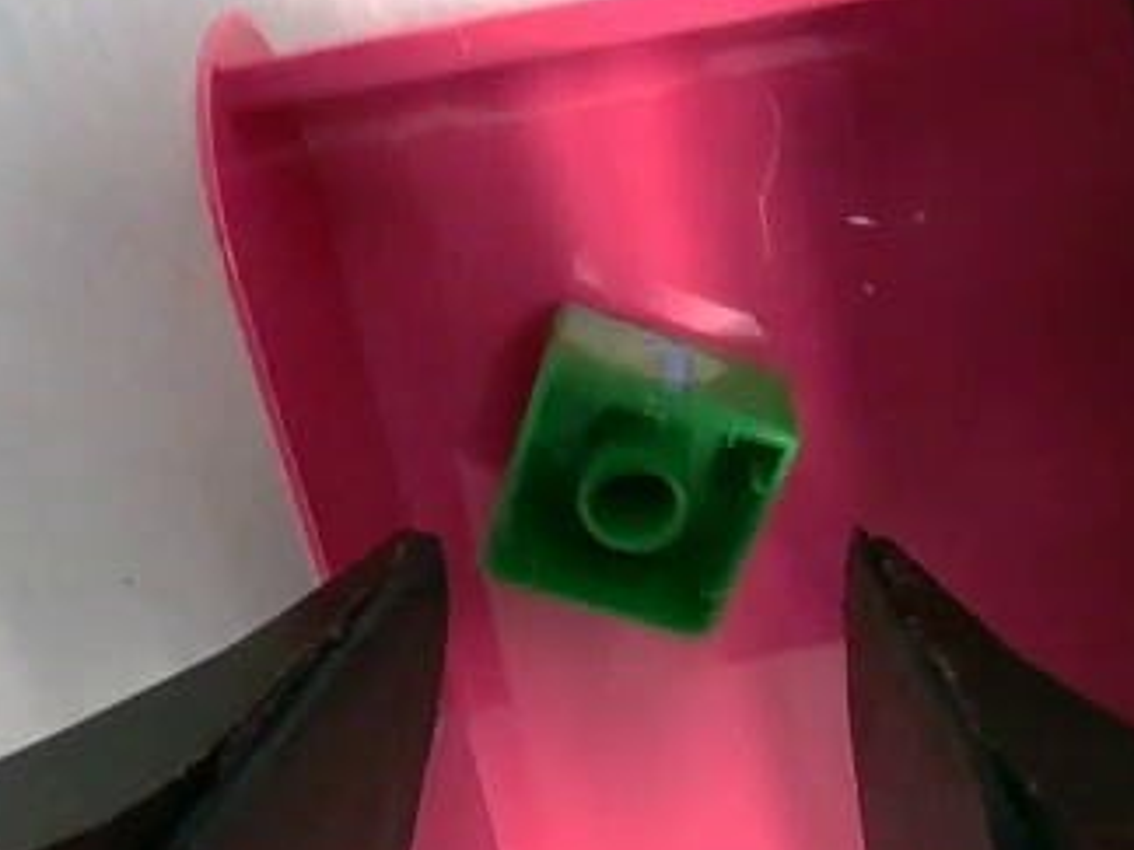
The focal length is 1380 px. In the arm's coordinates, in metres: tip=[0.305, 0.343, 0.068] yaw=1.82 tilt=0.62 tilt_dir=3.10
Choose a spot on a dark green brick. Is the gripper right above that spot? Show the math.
Dark green brick: at (642, 473)
Spot straight below the gripper: (623, 514)
Gap right in the picture ≈ 0.004 m
Gap up in the picture ≈ 0.002 m
Picture right, in the arm's axes = (cos(yaw), sin(yaw)) = (cos(1.82), sin(1.82)) = (-0.247, 0.969)
Picture up, in the arm's axes = (-sin(yaw), cos(yaw)) = (-0.969, -0.247)
Move = gap right × picture right + gap up × picture up = 0.004 × (-0.247, 0.969) + 0.002 × (-0.969, -0.247) = (-0.003, 0.003) m
New position = tip + move = (0.305, 0.343) + (-0.003, 0.003) = (0.302, 0.346) m
Distance to move = √((-0.003)² + 0.003²) = 0.004 m
Lined up (within 0.02 m)? 0.004 < 0.02, so yes
